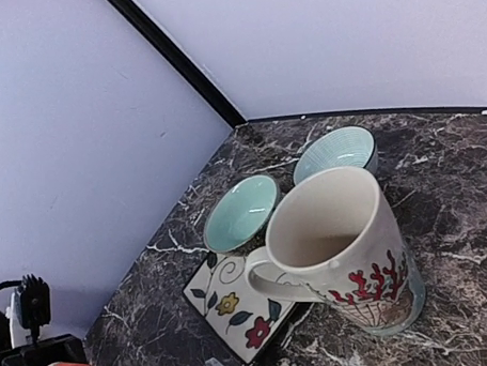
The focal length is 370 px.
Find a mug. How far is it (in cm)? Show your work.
Location: (333, 235)
Opposite edges: (272, 217), (416, 268)
Size in the image = sqrt((416 - 272)^2 + (268 - 217)^2) = 153 px
Physical size ≈ 12.4 cm
Distance from the camera = focal length * physical size / size in the image = 370 * 12.4 / 153 = 30.0 cm
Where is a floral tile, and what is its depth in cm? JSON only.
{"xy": [244, 318], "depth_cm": 43.3}
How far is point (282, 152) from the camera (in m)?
0.629
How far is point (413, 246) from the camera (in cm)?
35.2
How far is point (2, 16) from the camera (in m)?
0.523
